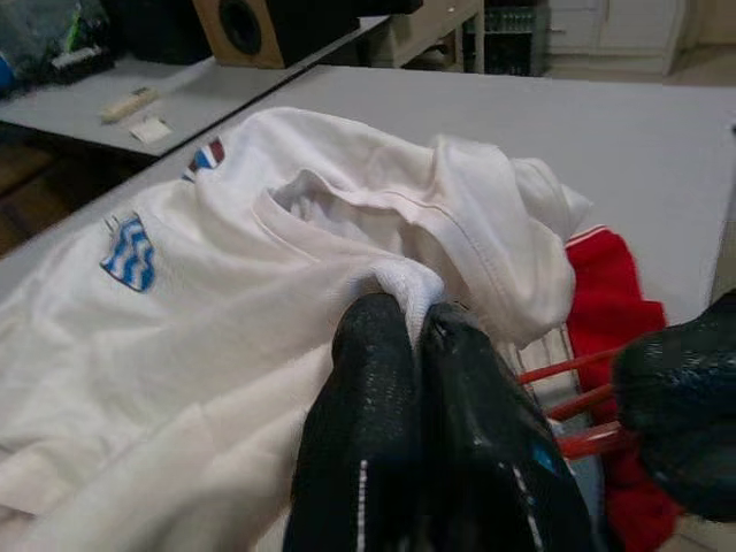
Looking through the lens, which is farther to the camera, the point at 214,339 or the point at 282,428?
the point at 214,339

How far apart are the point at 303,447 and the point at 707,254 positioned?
44.2 cm

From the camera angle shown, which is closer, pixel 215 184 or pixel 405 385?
pixel 405 385

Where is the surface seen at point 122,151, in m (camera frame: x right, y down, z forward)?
(-0.414, -0.210, 0.772)

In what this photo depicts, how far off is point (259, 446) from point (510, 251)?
118mm

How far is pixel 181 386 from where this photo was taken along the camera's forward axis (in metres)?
0.143

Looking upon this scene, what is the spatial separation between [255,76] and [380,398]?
38.17 inches

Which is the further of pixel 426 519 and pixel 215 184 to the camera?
pixel 215 184

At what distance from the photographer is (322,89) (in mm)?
817

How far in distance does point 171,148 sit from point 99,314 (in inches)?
25.02

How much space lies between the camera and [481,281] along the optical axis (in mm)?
166

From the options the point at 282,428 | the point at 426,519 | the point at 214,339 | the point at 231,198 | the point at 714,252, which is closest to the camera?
the point at 426,519

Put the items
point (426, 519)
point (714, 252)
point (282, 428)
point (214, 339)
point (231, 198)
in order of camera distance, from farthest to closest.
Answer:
point (714, 252) > point (231, 198) > point (214, 339) > point (282, 428) > point (426, 519)

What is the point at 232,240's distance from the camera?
17.8cm

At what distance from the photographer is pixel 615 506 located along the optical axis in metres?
0.226

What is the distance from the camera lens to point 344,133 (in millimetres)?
223

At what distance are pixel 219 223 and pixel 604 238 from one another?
317 millimetres

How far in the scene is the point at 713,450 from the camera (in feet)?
0.266

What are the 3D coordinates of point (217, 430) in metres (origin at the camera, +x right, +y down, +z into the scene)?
(-0.032, 0.032, 0.097)

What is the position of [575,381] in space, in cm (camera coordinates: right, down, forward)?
(10.8, 5.5, 24.7)

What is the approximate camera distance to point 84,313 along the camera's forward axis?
0.641 feet

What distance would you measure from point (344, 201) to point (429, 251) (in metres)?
0.046

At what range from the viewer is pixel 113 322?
0.187 m
